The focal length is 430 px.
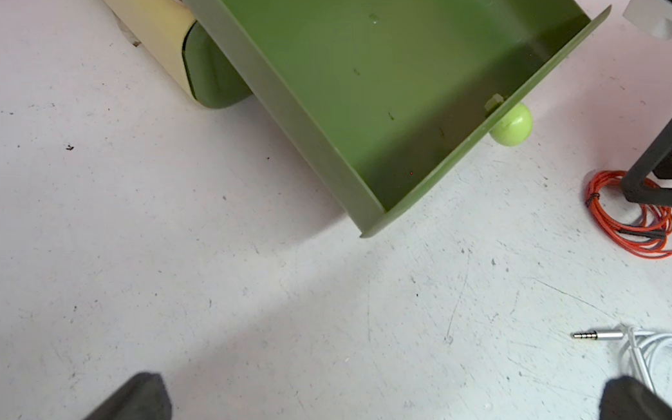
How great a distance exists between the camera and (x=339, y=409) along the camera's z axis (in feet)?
0.740

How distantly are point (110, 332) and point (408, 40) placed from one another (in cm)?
21.6

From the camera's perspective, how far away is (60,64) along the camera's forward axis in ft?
0.999

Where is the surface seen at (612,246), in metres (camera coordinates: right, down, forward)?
(0.189, 0.023, 0.276)

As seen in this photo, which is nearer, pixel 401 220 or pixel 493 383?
pixel 493 383

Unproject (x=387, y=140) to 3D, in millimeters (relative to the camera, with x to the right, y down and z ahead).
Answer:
(30, -36, 231)

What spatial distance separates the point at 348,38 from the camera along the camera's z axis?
0.801 ft

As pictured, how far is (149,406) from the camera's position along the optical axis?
0.315 feet

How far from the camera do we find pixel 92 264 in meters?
0.249

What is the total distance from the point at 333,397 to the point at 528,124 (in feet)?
0.533

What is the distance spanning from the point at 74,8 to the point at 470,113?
0.292 meters

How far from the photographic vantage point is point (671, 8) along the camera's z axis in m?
0.218

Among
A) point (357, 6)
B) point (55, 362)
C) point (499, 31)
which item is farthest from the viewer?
point (499, 31)

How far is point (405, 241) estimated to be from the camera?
26.6 cm

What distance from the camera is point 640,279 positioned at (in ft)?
0.875

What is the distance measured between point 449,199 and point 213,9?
0.177m

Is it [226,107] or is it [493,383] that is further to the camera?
[226,107]

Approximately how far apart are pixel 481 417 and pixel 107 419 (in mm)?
191

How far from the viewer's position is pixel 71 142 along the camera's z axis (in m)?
0.279

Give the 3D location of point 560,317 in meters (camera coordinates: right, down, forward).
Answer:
(0.137, 0.060, 0.253)

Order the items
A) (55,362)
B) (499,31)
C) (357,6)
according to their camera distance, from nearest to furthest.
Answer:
1. (55,362)
2. (357,6)
3. (499,31)

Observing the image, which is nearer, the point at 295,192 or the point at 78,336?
the point at 78,336

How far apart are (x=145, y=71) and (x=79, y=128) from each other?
0.055 metres
